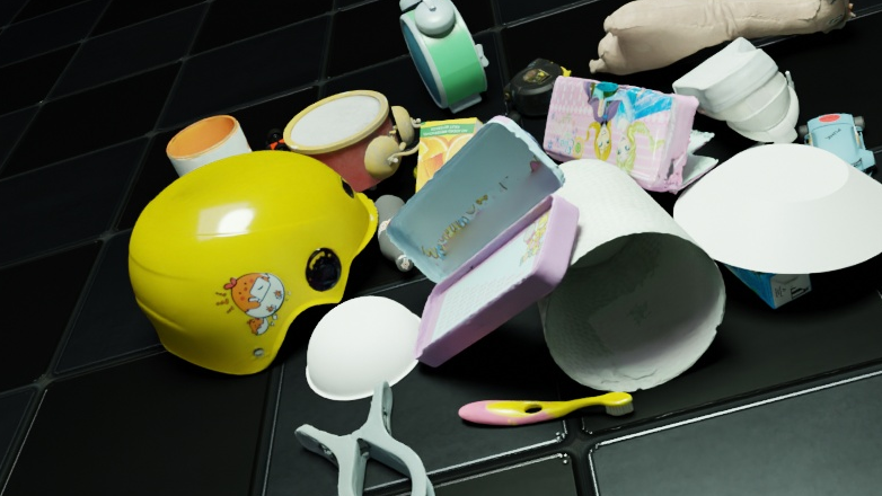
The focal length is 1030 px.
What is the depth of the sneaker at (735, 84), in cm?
97.9
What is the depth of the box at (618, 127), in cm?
95.9
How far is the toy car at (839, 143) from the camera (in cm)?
92.2
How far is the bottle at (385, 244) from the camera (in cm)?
100.1
